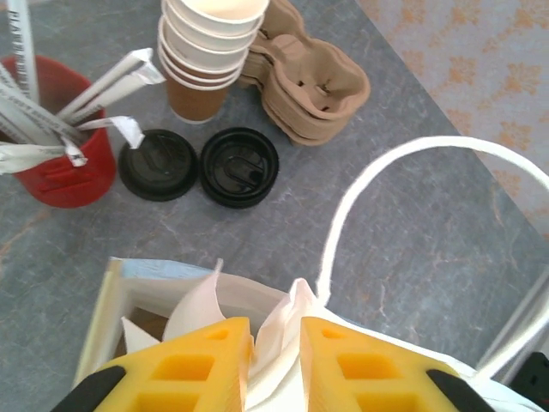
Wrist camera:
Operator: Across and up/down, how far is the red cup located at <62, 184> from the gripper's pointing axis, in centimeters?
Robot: 18.5 to the left and 3.7 down
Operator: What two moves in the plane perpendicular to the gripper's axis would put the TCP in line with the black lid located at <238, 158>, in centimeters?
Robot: 4.3 to the left and 5.0 down
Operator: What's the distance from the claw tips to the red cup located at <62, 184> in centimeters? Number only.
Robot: 27.3
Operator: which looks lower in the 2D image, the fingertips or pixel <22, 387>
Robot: pixel <22, 387>
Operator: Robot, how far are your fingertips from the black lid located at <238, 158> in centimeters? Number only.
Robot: 32.1
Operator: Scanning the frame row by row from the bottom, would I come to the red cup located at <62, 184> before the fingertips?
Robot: no
